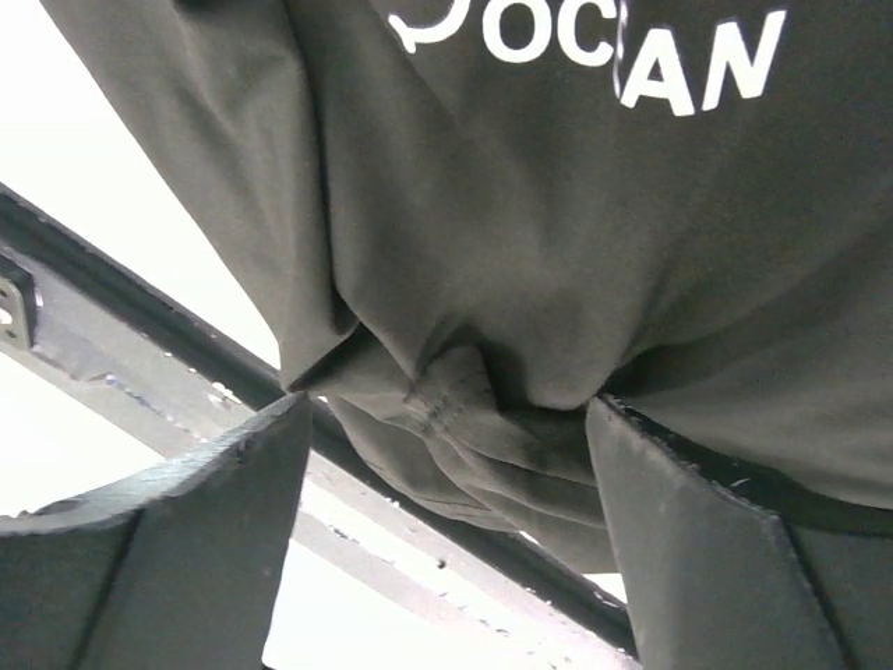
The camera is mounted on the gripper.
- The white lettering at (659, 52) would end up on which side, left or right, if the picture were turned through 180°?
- Left.
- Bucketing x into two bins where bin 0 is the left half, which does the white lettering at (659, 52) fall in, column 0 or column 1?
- Column 1.
